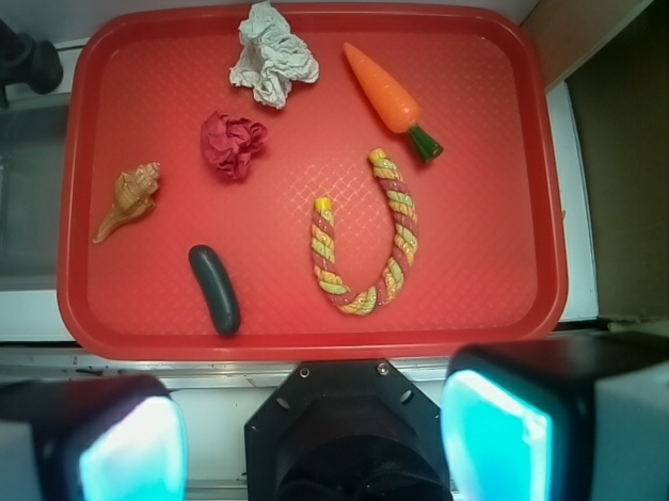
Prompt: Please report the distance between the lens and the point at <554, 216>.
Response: About 11.8 inches.

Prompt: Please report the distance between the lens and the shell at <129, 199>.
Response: About 10.8 inches.

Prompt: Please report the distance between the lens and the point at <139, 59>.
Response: About 11.8 inches.

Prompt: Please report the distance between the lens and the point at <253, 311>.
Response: About 11.4 inches.

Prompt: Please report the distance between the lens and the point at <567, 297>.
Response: About 11.6 inches.

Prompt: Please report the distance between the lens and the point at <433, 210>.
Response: About 12.1 inches.

